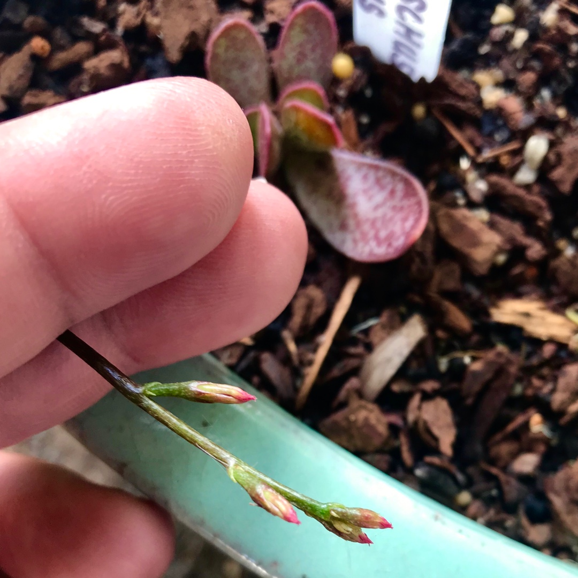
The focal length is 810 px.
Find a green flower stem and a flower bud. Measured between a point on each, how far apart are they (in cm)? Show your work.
Green flower stem: at (180, 425), depth ~ 8.2 cm
Flower bud: at (199, 392), depth ~ 8.2 cm
Gap in the image plane ~ 0.4 cm
Depth gap = 8.2 - 8.2 = 0.0 cm
Total distance = sqrt(gap in the image plane**2 + depth gap**2) = sqrt(0.4**2 + 0.0**2) = 0.4 cm
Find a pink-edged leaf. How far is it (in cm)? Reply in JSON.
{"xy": [360, 202], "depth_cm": 12.5}
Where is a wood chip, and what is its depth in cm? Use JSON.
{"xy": [329, 336], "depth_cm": 12.7}
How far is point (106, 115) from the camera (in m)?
0.085
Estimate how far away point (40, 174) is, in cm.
8.5
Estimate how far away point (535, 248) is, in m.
0.128
